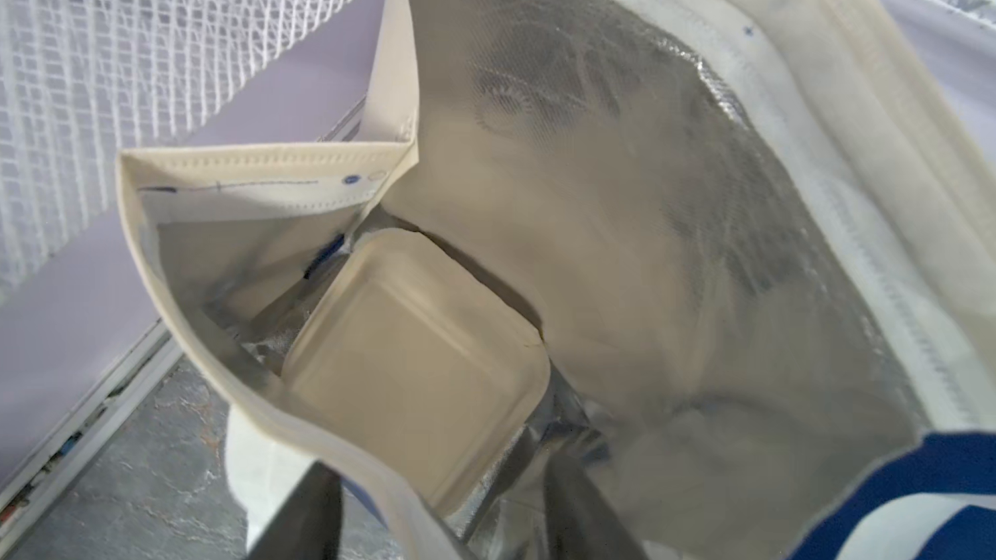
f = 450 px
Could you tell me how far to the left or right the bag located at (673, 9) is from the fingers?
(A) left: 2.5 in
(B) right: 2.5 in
(B) right: 2.5 in

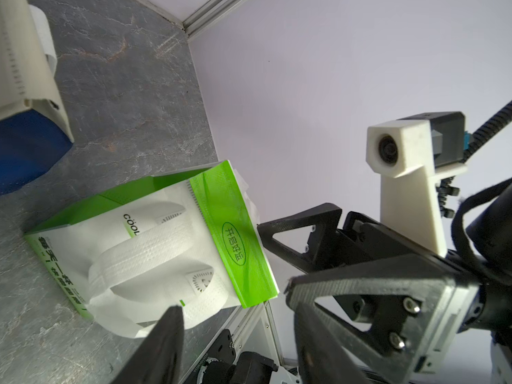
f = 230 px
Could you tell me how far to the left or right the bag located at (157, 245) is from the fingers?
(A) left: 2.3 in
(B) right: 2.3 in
(A) left: 2.3 in

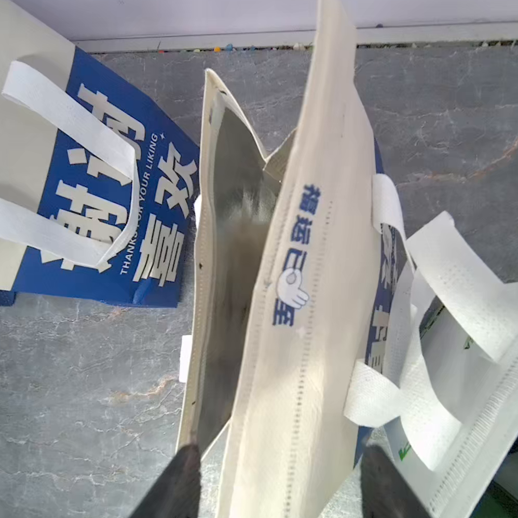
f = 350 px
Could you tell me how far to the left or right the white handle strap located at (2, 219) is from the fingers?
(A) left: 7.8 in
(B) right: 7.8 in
(A) left: 7.8 in

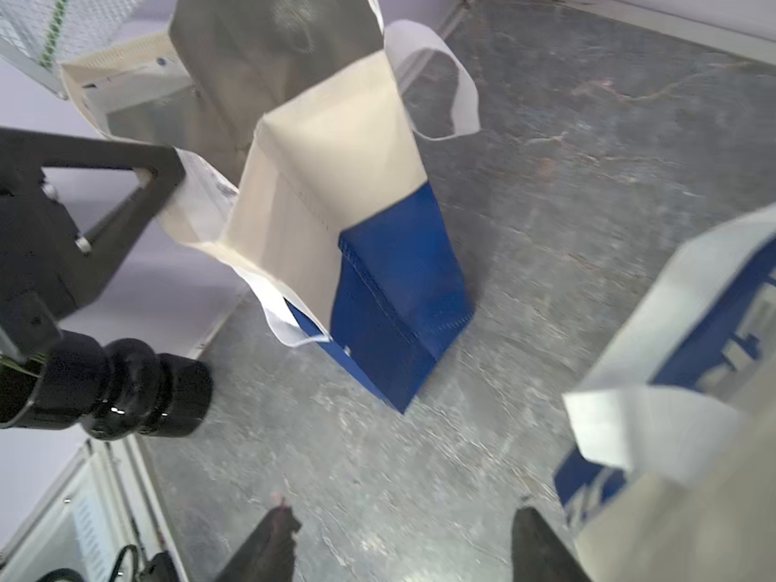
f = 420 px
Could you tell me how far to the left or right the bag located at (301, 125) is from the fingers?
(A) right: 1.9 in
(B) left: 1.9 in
(B) left: 1.9 in

